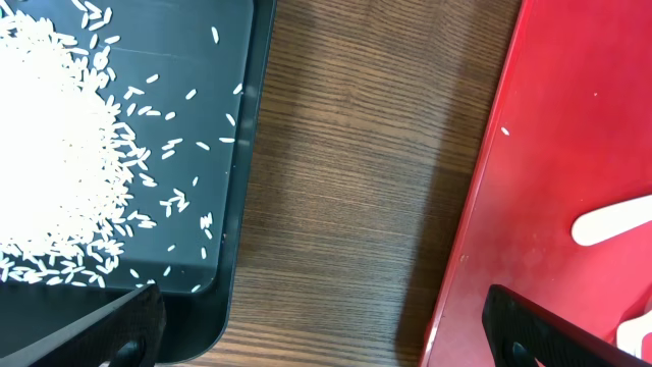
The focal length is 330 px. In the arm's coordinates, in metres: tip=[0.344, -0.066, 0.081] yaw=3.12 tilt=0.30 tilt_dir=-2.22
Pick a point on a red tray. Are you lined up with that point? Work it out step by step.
Red tray: pixel (568, 164)
Spot straight below the gripper: (296, 209)
Gap right in the picture ≈ 0.173 m
Gap up in the picture ≈ 0.022 m
Picture right, in the arm's axes = (cos(yaw), sin(yaw)) = (cos(3.12), sin(3.12)) = (-1.000, 0.022)
Picture up, in the arm's axes = (-sin(yaw), cos(yaw)) = (-0.022, -1.000)
Move = gap right · picture right + gap up · picture up = 0.173 · (-1.000, 0.022) + 0.022 · (-0.022, -1.000) = (-0.173, -0.018) m
Target = tip + move = (0.344, -0.066) + (-0.173, -0.018) = (0.171, -0.084) m
Distance to move = √((-0.173)² + (-0.018)²) = 0.174 m
Lined up (within 0.02 m)? 0.174 ≥ 0.02, so no
